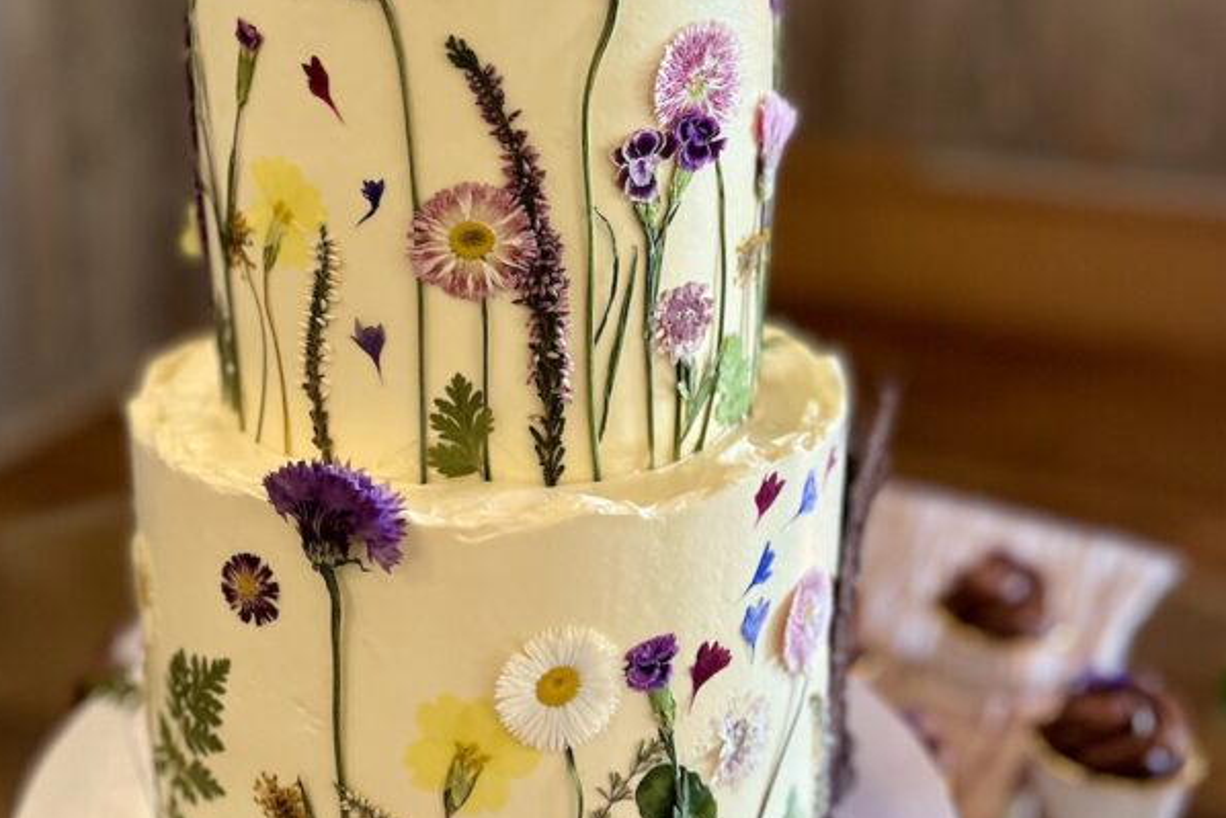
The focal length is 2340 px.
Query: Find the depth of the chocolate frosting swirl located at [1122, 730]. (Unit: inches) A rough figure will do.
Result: 38 in
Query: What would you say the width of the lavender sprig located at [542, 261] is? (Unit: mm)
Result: 11 mm
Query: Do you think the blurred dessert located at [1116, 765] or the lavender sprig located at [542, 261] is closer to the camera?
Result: the lavender sprig
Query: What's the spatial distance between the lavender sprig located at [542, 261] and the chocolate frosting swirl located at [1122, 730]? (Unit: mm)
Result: 439 mm
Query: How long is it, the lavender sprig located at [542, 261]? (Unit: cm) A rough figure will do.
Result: 12 cm
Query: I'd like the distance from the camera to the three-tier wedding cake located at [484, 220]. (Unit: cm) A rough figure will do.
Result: 64 cm
